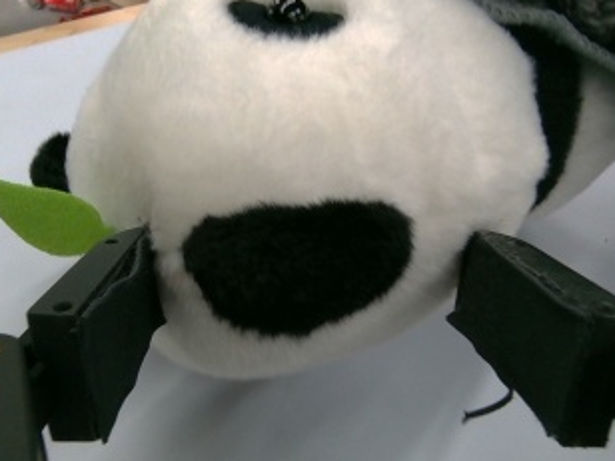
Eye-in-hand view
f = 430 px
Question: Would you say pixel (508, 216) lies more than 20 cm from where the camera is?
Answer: no

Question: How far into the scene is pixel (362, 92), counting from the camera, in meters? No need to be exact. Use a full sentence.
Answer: Looking through the camera, pixel (362, 92) is about 0.11 m away.

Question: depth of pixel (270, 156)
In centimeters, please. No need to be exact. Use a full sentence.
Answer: The depth of pixel (270, 156) is 11 cm.

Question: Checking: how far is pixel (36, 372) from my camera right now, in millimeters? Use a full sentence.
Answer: Pixel (36, 372) appears at a camera distance of 63 mm.

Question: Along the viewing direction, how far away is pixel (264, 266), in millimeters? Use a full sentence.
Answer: The depth of pixel (264, 266) is 90 mm.

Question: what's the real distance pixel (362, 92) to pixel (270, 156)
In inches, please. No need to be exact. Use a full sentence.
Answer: distance from pixel (362, 92) to pixel (270, 156) is roughly 1 in

